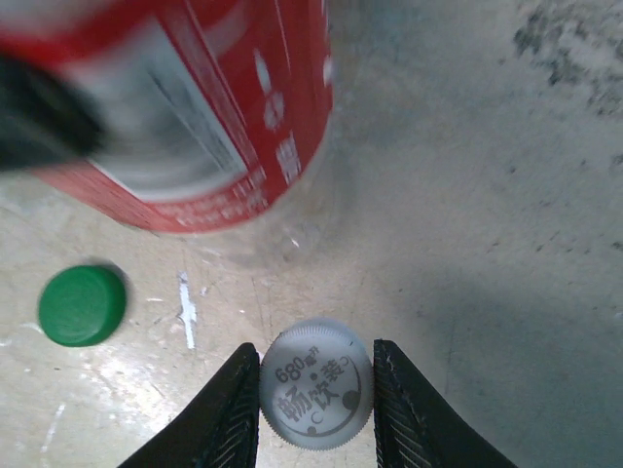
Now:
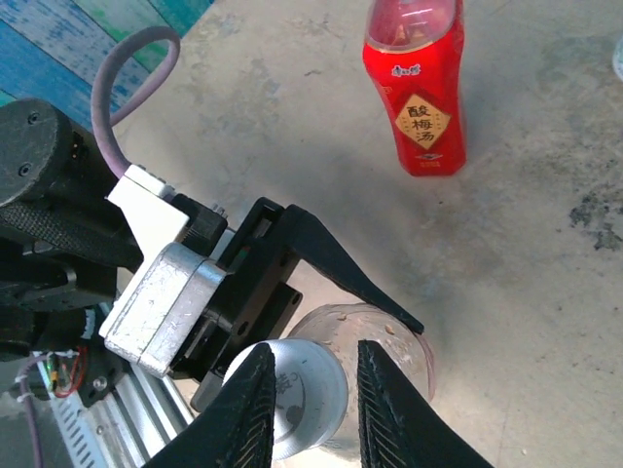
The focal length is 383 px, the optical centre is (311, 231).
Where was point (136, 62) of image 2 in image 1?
out of view
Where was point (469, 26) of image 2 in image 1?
out of view
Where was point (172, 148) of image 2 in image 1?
out of view
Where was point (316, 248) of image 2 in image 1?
moved
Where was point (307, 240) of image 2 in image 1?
moved
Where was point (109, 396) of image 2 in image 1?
out of view
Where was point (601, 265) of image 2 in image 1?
[560, 106]
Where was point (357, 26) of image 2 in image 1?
out of view
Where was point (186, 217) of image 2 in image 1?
moved
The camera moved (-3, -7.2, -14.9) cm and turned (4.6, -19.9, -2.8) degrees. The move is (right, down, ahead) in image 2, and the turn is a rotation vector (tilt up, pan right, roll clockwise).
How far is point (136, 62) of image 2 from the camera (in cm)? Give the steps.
Match in image 1: out of view, so can't triangulate
Depth ≈ 64.0 cm
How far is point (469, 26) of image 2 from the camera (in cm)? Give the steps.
Match in image 1: out of view, so can't triangulate
Depth ≈ 41.2 cm
